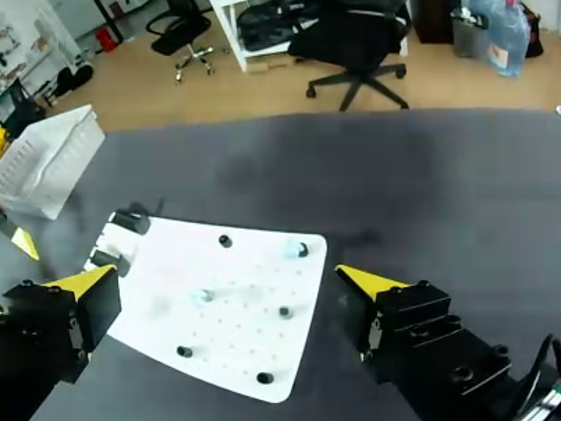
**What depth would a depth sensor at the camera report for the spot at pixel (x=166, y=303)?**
28.2cm

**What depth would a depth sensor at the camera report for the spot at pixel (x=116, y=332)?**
27.2cm

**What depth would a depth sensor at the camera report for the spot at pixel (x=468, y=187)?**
26.6cm

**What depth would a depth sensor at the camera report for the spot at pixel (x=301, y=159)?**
35.0cm

